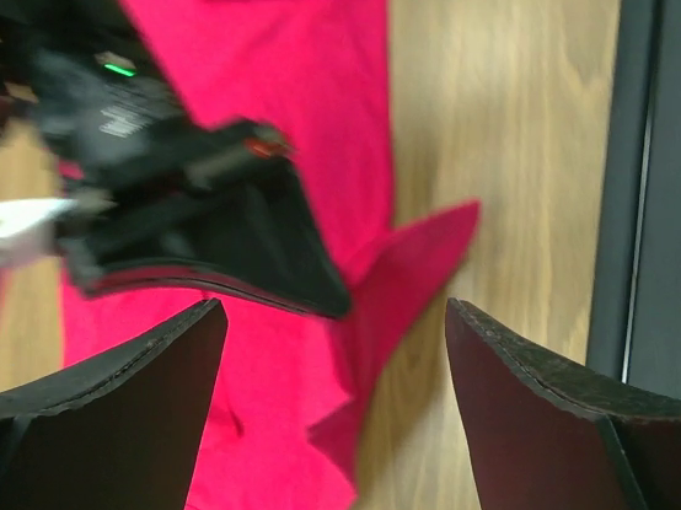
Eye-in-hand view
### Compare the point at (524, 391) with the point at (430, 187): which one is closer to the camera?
the point at (524, 391)

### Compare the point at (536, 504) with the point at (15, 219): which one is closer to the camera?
the point at (536, 504)

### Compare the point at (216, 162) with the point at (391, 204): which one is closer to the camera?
the point at (216, 162)

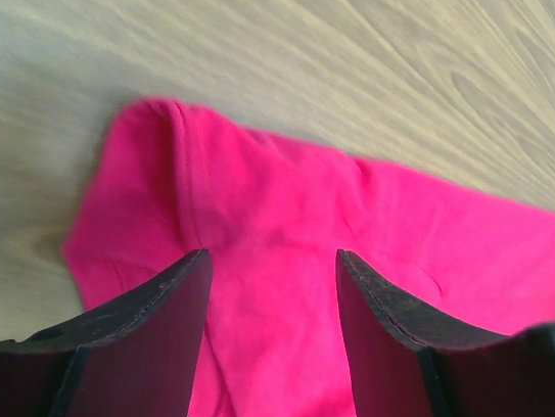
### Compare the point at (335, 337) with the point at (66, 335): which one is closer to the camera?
the point at (66, 335)

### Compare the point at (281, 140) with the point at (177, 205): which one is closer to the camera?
the point at (177, 205)

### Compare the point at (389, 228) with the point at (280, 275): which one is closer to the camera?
the point at (280, 275)

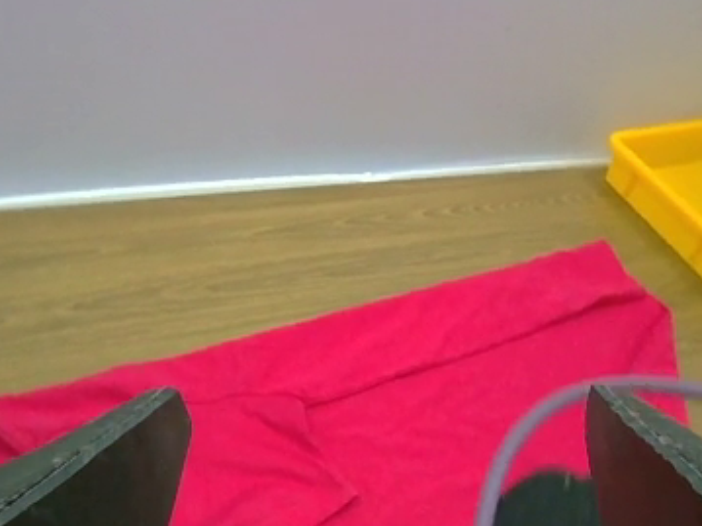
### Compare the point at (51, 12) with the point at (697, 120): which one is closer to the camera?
the point at (51, 12)

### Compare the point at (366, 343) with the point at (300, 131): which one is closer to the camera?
the point at (366, 343)

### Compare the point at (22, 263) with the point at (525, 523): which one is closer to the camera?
the point at (525, 523)

